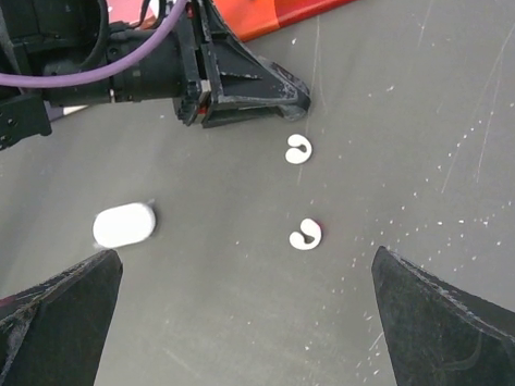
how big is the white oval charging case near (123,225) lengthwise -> Roughly 69 millimetres.
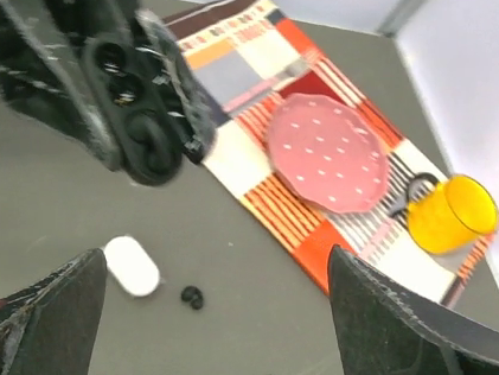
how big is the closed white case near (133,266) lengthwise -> Roughly 67 millimetres.
